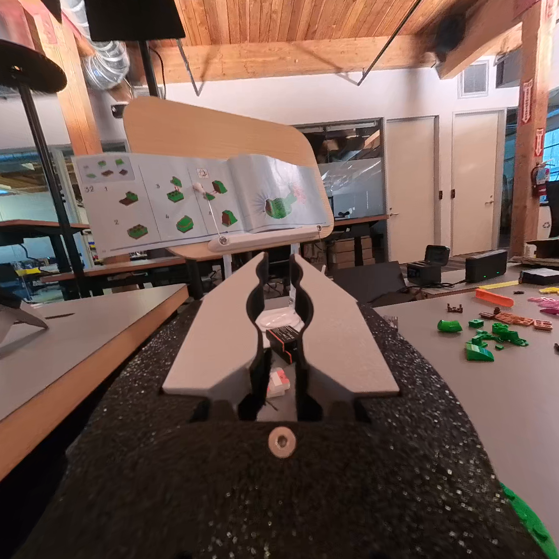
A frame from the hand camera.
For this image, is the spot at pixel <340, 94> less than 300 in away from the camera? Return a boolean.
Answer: True
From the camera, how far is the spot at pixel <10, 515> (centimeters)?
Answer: Approx. 16.4 cm.
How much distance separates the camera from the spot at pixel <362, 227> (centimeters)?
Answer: Approx. 175.4 cm.
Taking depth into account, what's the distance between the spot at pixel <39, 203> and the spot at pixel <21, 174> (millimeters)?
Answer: Approx. 617 mm.
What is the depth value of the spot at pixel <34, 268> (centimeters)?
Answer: Approx. 398.3 cm.
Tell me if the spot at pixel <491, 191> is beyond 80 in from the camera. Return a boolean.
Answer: True
